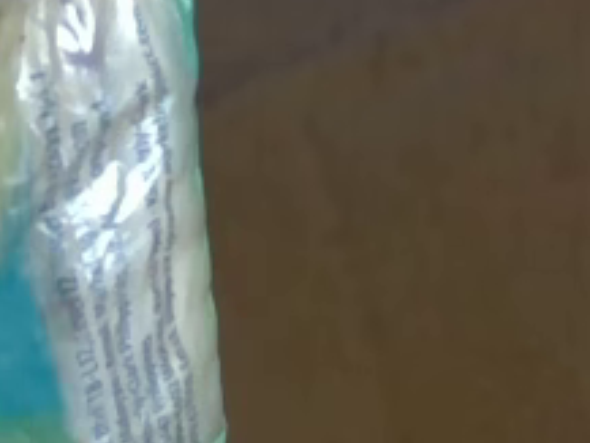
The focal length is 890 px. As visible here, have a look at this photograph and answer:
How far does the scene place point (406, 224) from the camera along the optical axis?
0.22 m

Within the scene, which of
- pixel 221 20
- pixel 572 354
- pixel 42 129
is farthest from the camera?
pixel 572 354

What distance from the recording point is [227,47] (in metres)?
0.20

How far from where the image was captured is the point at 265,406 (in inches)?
9.96

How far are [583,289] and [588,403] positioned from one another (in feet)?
0.12

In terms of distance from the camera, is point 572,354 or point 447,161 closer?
point 447,161

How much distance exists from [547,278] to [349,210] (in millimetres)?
49

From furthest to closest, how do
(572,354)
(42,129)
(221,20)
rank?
1. (572,354)
2. (221,20)
3. (42,129)

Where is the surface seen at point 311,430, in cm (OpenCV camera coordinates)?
(0.4, 6.0, 25.7)

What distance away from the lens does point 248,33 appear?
0.20 meters

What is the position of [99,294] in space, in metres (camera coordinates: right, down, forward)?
(-0.015, 0.006, 0.068)

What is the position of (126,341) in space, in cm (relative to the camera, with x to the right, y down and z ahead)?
(-1.4, 1.0, 7.3)

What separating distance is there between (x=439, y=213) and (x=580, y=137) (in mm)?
33

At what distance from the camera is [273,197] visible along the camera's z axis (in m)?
0.22

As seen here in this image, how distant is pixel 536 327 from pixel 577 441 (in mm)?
41

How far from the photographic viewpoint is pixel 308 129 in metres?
0.21

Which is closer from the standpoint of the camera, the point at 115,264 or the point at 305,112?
the point at 115,264

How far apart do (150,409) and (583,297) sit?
0.550ft

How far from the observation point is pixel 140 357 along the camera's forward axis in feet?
0.25

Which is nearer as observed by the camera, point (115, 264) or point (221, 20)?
point (115, 264)

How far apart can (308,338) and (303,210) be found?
3.9 cm

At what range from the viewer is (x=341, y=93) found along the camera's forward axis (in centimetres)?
20.2

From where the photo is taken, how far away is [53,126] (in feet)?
0.20
